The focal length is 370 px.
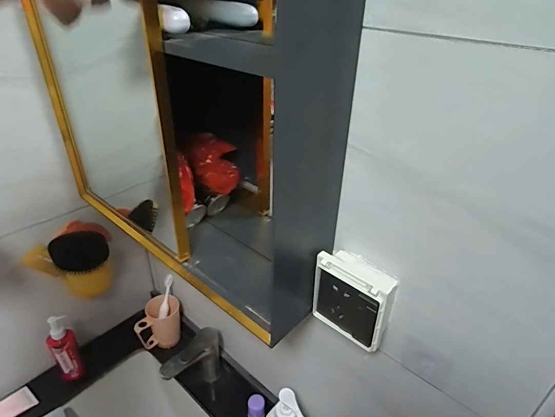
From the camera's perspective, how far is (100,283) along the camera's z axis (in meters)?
0.83

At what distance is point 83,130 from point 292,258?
1.825 feet

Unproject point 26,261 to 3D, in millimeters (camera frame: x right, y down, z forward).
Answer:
(-504, 107, 748)

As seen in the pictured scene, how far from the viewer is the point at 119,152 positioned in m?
0.82

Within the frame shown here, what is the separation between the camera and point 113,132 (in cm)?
79.6

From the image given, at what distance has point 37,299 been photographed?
30.85 inches

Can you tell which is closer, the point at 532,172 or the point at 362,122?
the point at 532,172

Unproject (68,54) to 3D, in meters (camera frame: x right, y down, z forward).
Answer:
(-0.367, -0.271, 0.653)

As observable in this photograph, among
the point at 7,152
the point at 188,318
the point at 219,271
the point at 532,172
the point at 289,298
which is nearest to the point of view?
the point at 532,172

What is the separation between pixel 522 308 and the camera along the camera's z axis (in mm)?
383

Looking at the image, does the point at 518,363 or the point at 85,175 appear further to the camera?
the point at 85,175

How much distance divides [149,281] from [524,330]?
89.3 cm

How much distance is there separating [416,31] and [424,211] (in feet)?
0.60

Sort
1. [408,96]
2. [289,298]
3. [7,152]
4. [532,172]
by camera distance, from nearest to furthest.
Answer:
[532,172] < [408,96] < [289,298] < [7,152]

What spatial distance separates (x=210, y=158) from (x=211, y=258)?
0.577ft

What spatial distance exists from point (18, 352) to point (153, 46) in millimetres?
743

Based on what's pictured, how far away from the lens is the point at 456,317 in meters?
0.44

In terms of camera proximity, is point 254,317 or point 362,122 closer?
point 362,122

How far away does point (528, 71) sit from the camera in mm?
308

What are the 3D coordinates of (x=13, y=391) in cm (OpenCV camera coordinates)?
(-59.1, 40.9, 83.1)

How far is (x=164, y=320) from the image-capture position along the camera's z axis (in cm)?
91.5

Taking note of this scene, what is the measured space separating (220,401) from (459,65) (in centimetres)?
89.7

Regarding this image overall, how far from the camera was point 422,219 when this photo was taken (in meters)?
0.42
